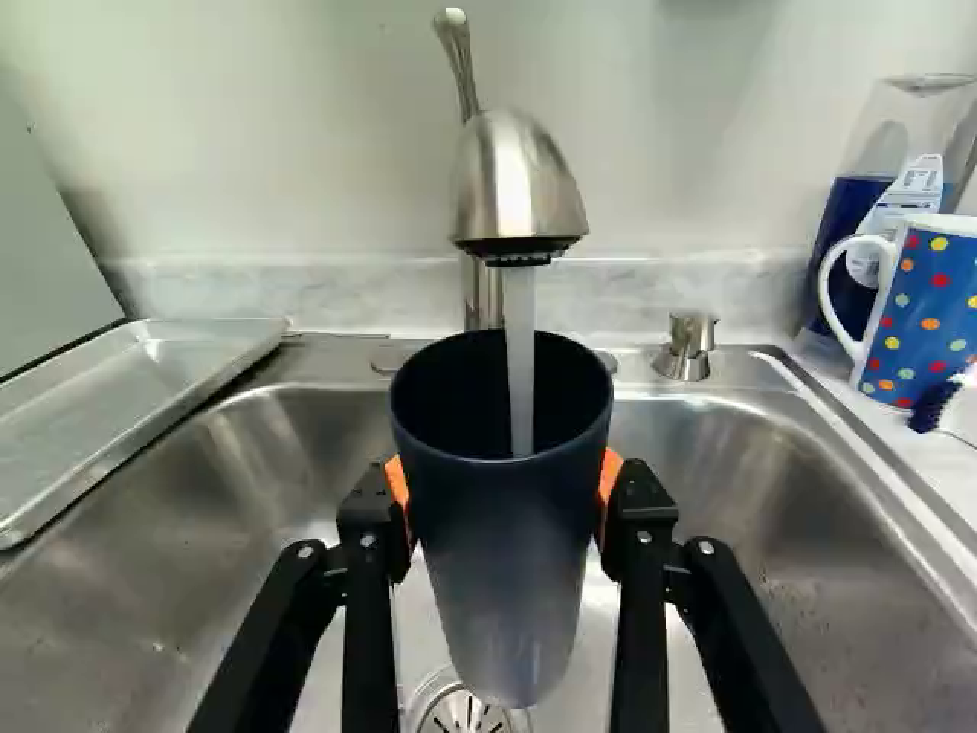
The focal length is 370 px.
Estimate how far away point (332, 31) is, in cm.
34.0
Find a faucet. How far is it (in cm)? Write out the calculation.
Pixel: (683, 358)
Endpoints: (679, 378), (690, 312)
Apparent size = sqrt((690 - 679)^2 + (378 - 312)^2) = 67 px
Actual size ≈ 6.3 cm
Depth = focal length * actual size / apparent size = 370 * 6.3 / 67 = 34.8 cm
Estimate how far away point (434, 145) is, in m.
0.383
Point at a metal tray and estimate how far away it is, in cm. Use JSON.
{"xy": [96, 382], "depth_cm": 39.2}
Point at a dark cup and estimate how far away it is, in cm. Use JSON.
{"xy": [499, 523], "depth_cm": 10.3}
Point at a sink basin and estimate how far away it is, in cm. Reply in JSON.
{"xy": [127, 599], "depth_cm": 27.0}
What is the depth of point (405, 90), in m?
0.360
